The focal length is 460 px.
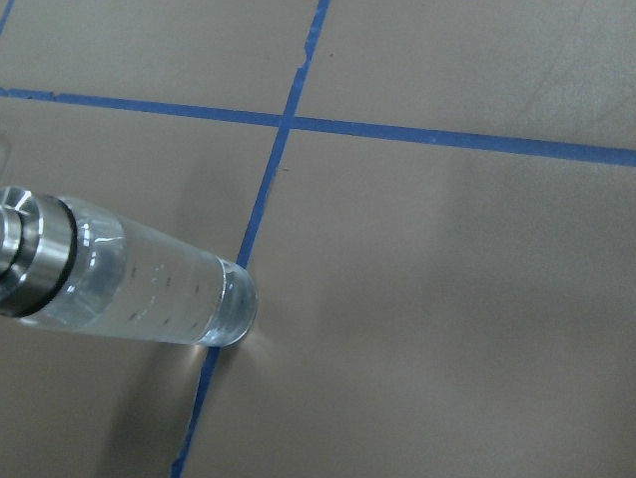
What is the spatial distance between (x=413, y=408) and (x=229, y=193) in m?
0.20

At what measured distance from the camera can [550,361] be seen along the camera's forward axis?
252mm

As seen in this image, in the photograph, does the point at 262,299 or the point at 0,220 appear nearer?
the point at 0,220

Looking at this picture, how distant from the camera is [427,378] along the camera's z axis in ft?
0.89

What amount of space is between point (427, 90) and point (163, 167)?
218 mm

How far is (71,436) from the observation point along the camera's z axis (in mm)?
350

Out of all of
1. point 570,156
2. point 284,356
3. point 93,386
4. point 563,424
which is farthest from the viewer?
point 93,386

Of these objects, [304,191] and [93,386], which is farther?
[93,386]

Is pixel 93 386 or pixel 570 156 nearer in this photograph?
pixel 570 156

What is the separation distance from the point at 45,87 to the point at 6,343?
0.823ft

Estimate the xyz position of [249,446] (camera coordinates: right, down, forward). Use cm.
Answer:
(-4.5, 13.4, 29.9)

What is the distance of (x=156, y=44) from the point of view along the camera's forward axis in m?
0.42

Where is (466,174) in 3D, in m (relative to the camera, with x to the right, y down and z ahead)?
(0.094, -0.041, 0.293)

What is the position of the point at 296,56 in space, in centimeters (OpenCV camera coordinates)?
(-1.7, -14.3, 36.3)

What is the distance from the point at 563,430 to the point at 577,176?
0.14m

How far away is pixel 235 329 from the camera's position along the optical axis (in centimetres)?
30.5

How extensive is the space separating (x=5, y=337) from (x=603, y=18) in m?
0.51

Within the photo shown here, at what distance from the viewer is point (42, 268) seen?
184 mm

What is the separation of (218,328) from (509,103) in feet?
0.77

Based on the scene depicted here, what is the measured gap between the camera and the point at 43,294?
18.6 centimetres

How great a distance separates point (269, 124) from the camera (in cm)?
35.6

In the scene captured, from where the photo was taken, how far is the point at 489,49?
1.010 ft

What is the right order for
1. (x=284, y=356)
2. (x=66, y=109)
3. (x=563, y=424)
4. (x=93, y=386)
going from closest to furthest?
(x=563, y=424) → (x=284, y=356) → (x=93, y=386) → (x=66, y=109)
